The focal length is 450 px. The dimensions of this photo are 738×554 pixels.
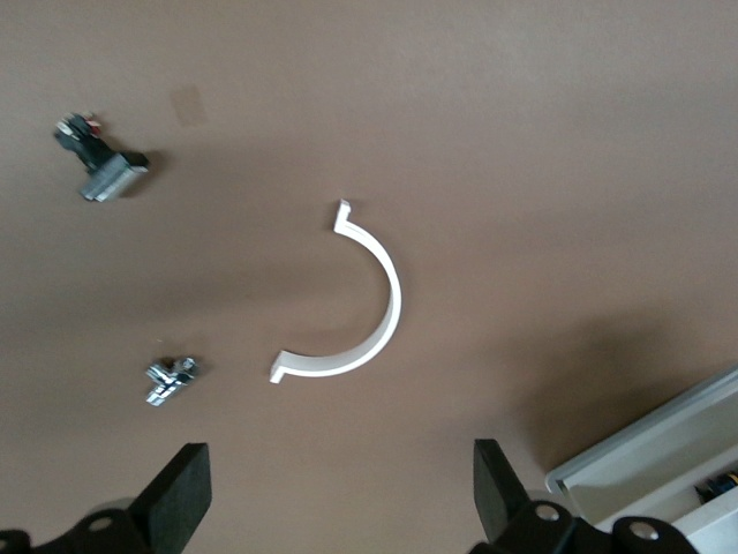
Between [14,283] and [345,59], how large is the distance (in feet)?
1.166

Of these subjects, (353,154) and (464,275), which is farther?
(464,275)

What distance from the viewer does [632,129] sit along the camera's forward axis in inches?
15.78

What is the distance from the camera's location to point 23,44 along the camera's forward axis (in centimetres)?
33.4

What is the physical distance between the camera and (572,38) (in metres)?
0.368

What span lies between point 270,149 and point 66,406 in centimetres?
34.0

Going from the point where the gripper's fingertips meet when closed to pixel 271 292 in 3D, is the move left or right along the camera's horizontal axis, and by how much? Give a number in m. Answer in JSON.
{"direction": "left", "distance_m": 0.087}

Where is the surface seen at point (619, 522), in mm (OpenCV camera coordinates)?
(56, 54, 100)

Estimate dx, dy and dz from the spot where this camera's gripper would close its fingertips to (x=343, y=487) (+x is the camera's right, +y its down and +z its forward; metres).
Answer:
(-0.025, 0.184, 0.368)

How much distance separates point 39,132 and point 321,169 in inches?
8.95

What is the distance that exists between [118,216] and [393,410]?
33.5 cm

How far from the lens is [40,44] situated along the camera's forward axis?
0.335 meters

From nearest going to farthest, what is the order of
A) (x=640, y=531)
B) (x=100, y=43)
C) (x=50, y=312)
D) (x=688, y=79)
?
(x=640, y=531)
(x=100, y=43)
(x=688, y=79)
(x=50, y=312)

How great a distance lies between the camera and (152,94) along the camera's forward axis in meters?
0.355

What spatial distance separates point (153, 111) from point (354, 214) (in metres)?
0.184

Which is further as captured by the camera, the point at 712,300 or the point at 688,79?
the point at 712,300

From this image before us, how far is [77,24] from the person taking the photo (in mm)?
332

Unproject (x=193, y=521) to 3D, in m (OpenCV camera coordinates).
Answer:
(-0.054, 0.072, 0.133)

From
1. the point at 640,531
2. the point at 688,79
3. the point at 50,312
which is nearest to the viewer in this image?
the point at 640,531

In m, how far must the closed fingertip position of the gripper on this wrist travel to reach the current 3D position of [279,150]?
0.286

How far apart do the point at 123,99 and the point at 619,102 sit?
0.419 metres

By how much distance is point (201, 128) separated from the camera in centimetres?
36.8

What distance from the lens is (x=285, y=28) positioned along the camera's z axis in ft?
1.135

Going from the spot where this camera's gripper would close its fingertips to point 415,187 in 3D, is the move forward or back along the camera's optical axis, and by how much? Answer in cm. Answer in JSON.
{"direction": "forward", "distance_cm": 23.9}

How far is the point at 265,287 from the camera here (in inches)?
16.80

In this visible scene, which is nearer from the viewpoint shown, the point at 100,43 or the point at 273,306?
the point at 100,43

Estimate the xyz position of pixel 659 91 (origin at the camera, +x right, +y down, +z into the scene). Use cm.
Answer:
(25.2, -16.8, 39.0)
